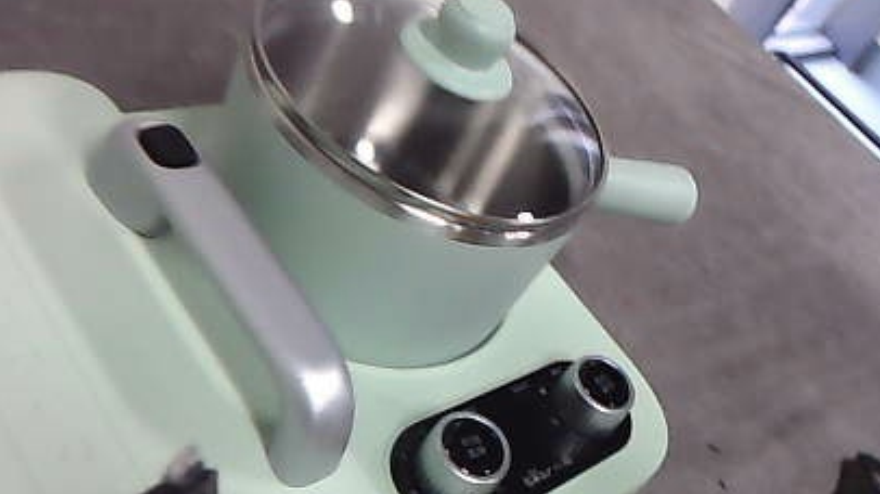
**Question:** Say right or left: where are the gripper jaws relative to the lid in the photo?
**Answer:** right

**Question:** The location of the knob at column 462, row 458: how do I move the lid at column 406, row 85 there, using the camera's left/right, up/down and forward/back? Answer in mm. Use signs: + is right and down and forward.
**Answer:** [23, 145, -7]

